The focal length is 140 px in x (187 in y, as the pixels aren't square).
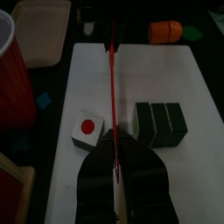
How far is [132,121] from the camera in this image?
0.684 ft

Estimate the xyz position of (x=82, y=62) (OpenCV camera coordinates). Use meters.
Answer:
(-0.063, -0.078, 0.283)

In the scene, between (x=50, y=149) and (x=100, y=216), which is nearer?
(x=100, y=216)

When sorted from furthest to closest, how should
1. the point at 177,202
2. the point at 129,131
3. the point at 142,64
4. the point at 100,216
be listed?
the point at 142,64 → the point at 129,131 → the point at 177,202 → the point at 100,216

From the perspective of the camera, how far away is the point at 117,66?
28.1cm

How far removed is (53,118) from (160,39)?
0.26 m

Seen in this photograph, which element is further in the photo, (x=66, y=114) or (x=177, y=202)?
(x=66, y=114)

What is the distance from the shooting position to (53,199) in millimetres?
160

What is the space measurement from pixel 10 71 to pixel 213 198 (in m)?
0.26

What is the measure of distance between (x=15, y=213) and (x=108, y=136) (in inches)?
5.07

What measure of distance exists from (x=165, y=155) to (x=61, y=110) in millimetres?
169

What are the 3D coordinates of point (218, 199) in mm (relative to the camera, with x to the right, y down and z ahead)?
(130, 81, 164)

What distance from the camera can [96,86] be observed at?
252 millimetres

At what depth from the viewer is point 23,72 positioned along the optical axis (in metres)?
0.17

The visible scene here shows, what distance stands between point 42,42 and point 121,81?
20.4cm

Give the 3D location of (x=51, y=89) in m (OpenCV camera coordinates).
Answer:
(-0.111, -0.031, 0.246)

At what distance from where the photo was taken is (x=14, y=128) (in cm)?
18.4

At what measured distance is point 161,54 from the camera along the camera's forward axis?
11.96 inches

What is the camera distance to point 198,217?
0.15 m

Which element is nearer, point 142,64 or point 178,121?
point 178,121

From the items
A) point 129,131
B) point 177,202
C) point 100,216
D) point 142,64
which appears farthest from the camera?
point 142,64

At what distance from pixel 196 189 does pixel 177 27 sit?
0.26 m

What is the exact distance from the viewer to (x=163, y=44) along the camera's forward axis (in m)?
0.32
